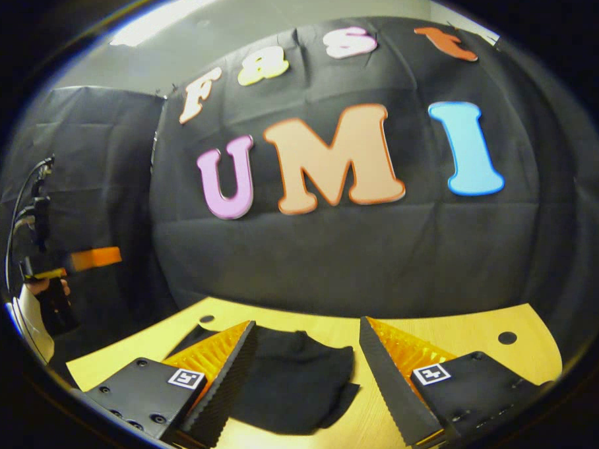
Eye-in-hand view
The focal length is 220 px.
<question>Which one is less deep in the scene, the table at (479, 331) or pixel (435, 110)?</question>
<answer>the table at (479, 331)</answer>
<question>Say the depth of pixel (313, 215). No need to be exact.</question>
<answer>~561 millimetres</answer>
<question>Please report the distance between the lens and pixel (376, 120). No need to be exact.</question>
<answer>~452 millimetres</answer>
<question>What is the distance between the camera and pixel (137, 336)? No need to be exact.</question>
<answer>~432 millimetres</answer>
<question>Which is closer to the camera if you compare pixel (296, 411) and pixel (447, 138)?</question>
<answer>pixel (296, 411)</answer>
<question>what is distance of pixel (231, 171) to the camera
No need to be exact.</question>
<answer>~650 millimetres</answer>
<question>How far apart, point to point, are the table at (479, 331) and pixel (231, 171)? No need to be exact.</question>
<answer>~836 millimetres</answer>
